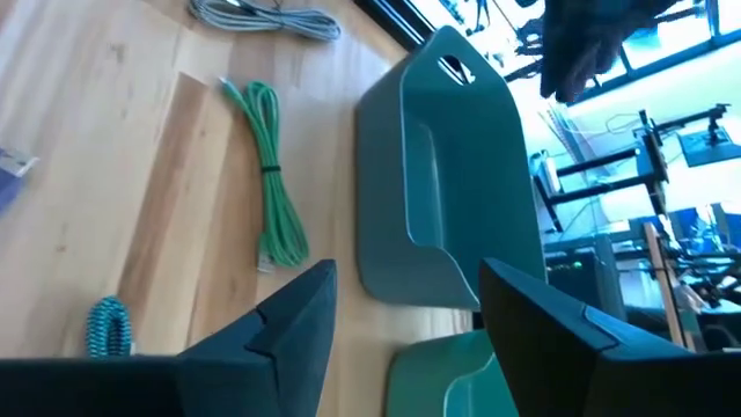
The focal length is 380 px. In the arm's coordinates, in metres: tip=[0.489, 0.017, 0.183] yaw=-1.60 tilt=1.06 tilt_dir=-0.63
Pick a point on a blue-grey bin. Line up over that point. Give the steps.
Blue-grey bin: pixel (446, 174)
Where the gripper would land: (173, 331)
Error right in the image ~ 0.293 m
Error up in the image ~ 0.231 m
Image right, in the arm's axes = (cos(yaw), sin(yaw)) = (cos(-1.60), sin(-1.60)) = (-0.029, -1.000)
Image up, in the arm's axes = (-sin(yaw), cos(yaw)) = (1.000, -0.029)
Move = error right * image right + error up * image up = 0.293 * (-0.029, -1.000) + 0.231 * (1.000, -0.029) = (0.223, -0.300) m
New position = tip + move = (0.489, 0.017) + (0.223, -0.300) = (0.712, -0.283) m
Distance to move = sqrt(0.223**2 + (-0.300)**2) = 0.374 m
Lined up before moving (within 0.02 m)? 0.374 >= 0.02, so no
